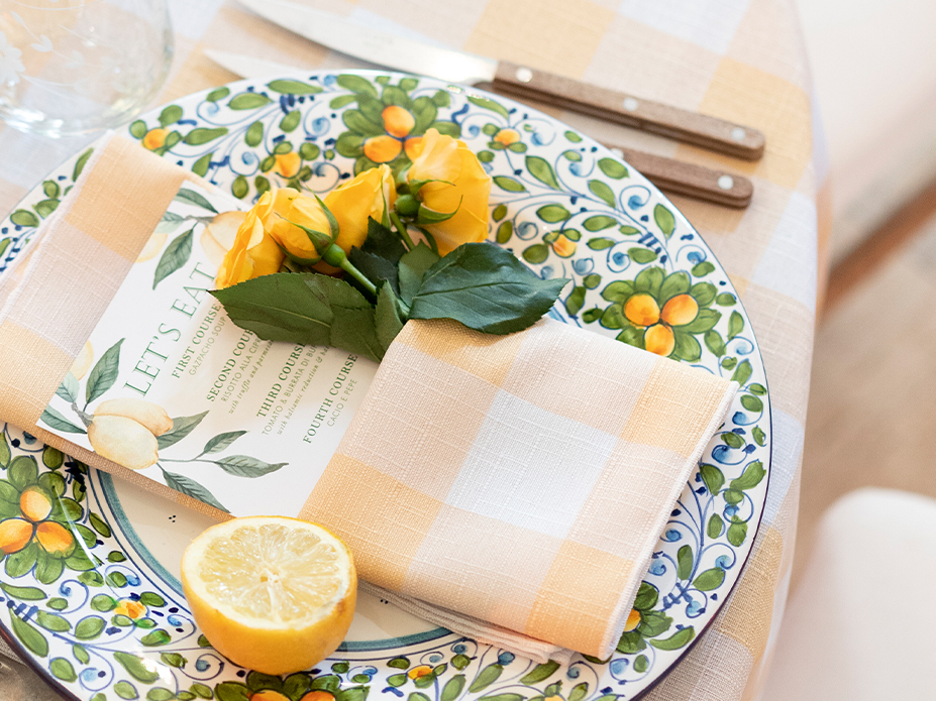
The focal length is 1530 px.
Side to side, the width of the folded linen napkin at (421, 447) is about 0.093 meters.
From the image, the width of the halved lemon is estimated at 0.058 meters.
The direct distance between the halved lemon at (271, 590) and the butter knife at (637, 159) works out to 0.242 meters.
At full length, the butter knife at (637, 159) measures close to 0.226 meters.
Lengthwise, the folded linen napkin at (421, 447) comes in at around 0.247 meters.
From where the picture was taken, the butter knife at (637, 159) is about 0.617 meters away.
